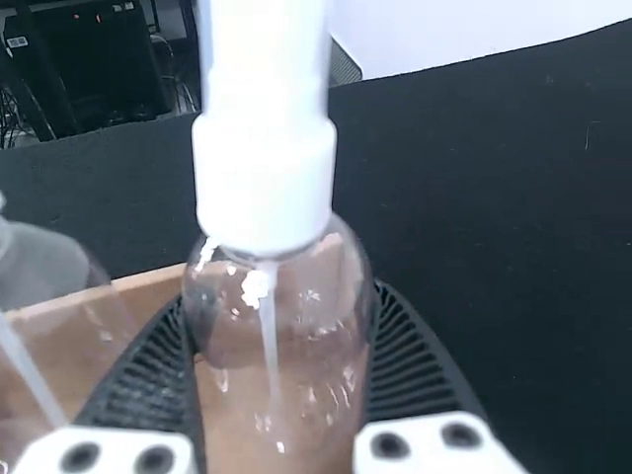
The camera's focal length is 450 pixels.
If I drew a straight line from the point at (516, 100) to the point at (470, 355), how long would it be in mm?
approximately 194 mm
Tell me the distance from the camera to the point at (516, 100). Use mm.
approximately 295 mm
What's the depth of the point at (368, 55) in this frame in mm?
approximately 903 mm
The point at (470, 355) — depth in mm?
approximately 176 mm
